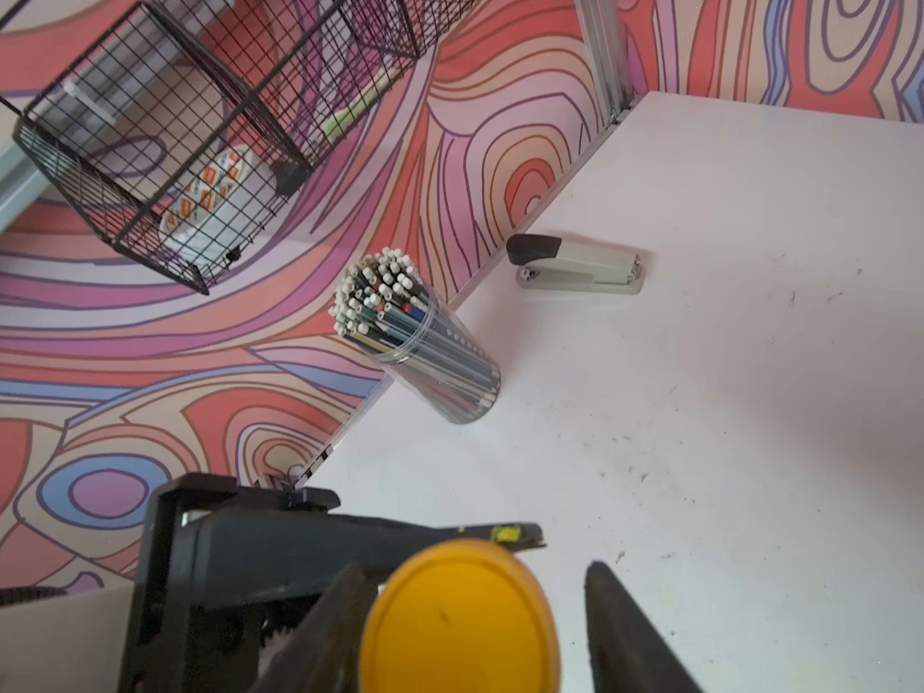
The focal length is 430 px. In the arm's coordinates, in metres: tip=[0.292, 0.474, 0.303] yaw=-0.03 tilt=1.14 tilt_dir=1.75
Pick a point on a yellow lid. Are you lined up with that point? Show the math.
Yellow lid: pixel (429, 676)
Where the gripper would land if lowered vertically: (481, 587)
Error right in the image ≈ 0.004 m
Error up in the image ≈ -0.016 m
Image right, in the arm's axes = (cos(yaw), sin(yaw)) = (cos(-0.03), sin(-0.03)) = (1.000, -0.030)
Image up, in the arm's axes = (-sin(yaw), cos(yaw)) = (0.030, 1.000)
Move = error right × image right + error up × image up = 0.004 × (1.000, -0.030) + (-0.016) × (0.030, 1.000) = (0.004, -0.016) m
Target = tip + move = (0.292, 0.474) + (0.004, -0.016) = (0.296, 0.458) m
Length of the move = √(0.004² + (-0.016)²) = 0.016 m
Lined up (within 0.02 m)? 0.016 < 0.02, so yes
